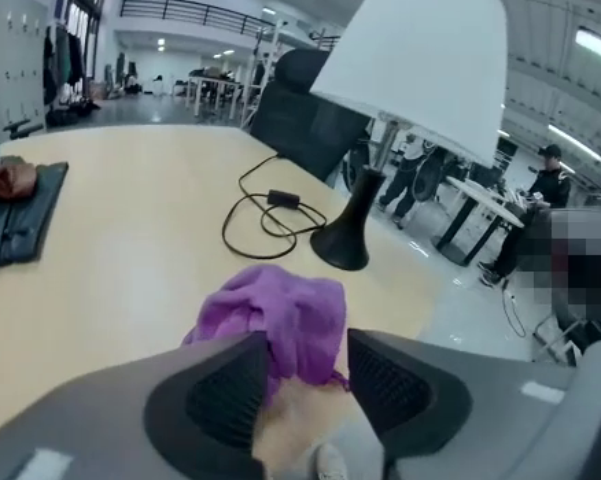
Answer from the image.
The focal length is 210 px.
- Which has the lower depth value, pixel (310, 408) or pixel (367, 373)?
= pixel (367, 373)
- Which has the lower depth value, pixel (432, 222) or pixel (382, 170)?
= pixel (382, 170)
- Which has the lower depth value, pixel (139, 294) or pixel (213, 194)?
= pixel (139, 294)
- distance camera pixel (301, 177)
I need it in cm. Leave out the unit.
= 52.7
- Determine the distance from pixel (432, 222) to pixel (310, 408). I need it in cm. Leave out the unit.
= 327.6
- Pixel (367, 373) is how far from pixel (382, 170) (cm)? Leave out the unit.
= 22.4
